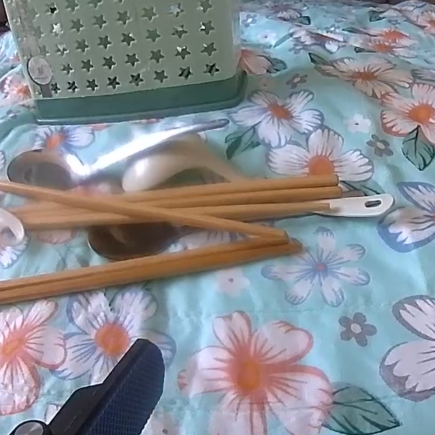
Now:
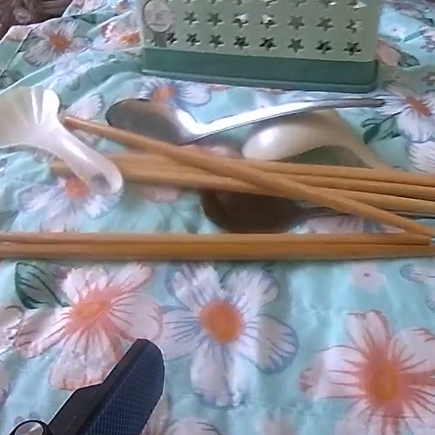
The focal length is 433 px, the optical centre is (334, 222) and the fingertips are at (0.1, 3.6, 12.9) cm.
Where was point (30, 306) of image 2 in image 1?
out of view
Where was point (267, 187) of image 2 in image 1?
[139, 216]
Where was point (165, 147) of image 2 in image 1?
[55, 194]
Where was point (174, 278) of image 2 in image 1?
[73, 308]
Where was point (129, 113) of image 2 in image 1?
[26, 165]
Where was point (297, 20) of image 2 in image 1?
[156, 54]
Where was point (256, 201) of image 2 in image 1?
[133, 229]
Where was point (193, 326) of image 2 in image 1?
[90, 347]
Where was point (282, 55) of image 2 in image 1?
[150, 87]
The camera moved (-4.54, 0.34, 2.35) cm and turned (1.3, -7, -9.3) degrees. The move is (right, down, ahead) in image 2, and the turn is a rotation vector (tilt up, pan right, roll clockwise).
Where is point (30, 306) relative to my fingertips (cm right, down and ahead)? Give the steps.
Same point in image 1: out of view, so can't triangulate
Depth ≈ 15.7 cm
Right of the camera ≈ -13.7 cm
Down from the camera ≈ 3.8 cm
Offset = (right, down, depth) - fingertips = (-13.7, 3.8, 15.7) - (0.1, 3.6, 12.9) = (-13.8, 0.2, 2.8) cm
Would the fingertips close on that exact spot? no
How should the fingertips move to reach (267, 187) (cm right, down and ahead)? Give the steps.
Same point in image 1: (139, 216)
Lens distortion: too large to triangulate
Depth ≈ 20.6 cm
Right of the camera = (x - centre x) · depth / focal length = (267 - 334) · 20.6 / 433 = -3.2 cm
Down from the camera = (y - centre y) · depth / focal length = (187 - 222) · 20.6 / 433 = -1.7 cm
Offset = (right, down, depth) - fingertips = (-3.2, -1.7, 20.6) - (0.1, 3.6, 12.9) = (-3.3, -5.3, 7.7) cm
Would the fingertips close on that exact spot? no
